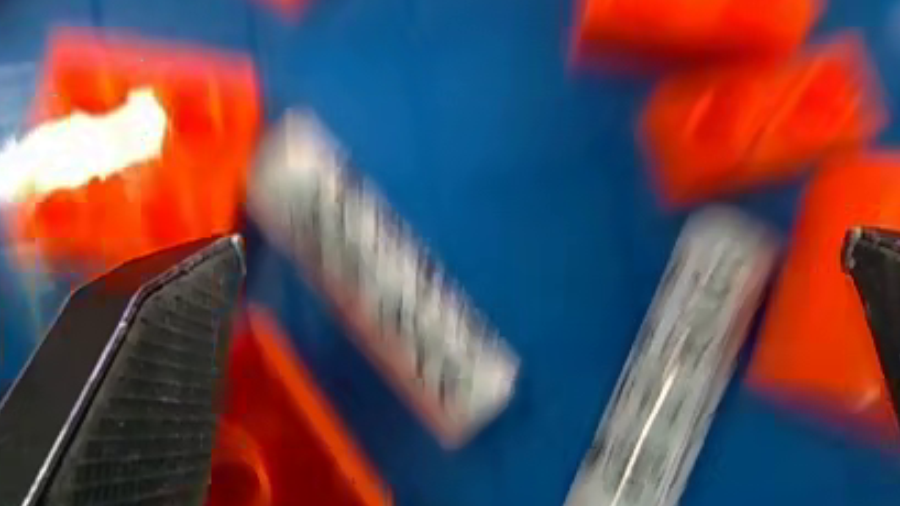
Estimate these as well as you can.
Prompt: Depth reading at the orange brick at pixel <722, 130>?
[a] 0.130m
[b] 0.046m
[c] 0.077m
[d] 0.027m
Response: a

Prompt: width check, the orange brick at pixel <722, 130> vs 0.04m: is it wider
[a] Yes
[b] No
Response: b

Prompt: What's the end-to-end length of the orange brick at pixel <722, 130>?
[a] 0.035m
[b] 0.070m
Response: a

